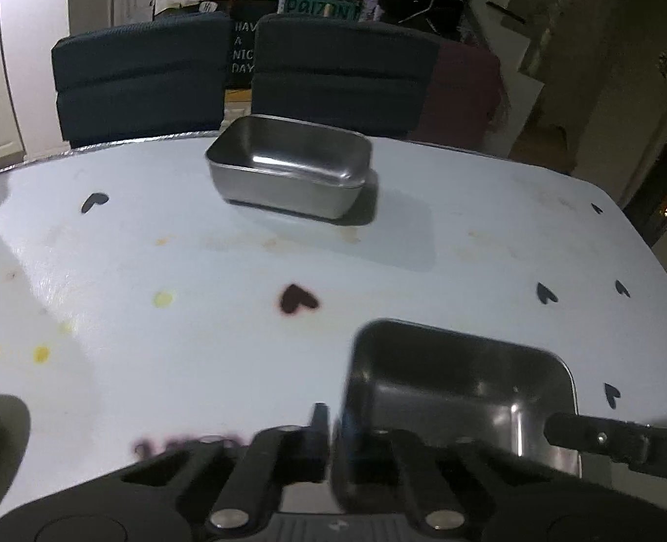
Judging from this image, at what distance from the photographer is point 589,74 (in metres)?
1.945

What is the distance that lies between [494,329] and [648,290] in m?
0.332

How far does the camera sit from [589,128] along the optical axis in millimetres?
2146

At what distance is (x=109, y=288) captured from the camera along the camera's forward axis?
0.763 ft

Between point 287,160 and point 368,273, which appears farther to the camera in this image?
point 287,160

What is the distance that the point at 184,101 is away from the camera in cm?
66.2

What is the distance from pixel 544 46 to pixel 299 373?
2.412m

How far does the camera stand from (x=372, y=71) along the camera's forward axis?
0.702 m

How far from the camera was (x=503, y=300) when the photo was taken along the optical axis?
0.291 m

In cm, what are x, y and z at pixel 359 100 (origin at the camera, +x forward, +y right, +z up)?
(74.8, 5.6, 38.2)

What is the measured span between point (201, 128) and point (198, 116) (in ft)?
0.106

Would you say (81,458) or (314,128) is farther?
(314,128)

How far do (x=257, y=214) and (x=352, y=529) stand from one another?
280mm

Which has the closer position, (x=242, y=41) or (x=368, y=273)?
(x=368, y=273)

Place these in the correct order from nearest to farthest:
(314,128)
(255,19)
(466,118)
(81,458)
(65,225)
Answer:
1. (81,458)
2. (65,225)
3. (314,128)
4. (255,19)
5. (466,118)

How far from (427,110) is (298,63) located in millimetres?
1214

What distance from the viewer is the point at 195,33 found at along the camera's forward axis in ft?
1.845

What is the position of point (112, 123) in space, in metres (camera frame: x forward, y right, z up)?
(0.645, -0.473, 0.342)

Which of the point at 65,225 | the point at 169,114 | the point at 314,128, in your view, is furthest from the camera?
the point at 169,114

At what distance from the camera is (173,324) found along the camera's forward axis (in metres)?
0.223

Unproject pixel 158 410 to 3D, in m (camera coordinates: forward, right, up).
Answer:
(0.183, -0.103, -0.077)

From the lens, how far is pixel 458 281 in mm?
295

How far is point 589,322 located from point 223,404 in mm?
337
